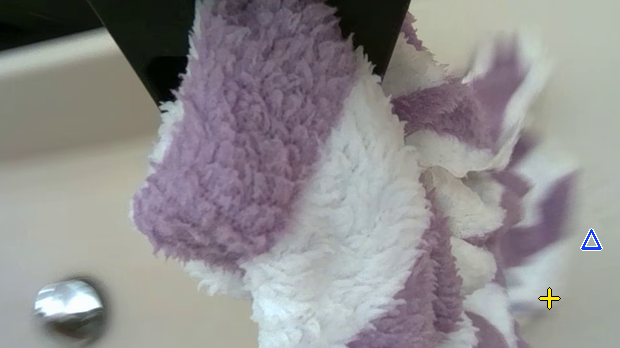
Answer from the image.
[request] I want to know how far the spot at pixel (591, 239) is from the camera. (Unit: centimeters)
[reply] 27.0
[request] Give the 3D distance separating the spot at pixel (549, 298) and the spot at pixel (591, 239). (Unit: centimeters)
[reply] 4.7
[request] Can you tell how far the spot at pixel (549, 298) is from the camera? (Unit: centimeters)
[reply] 26.9
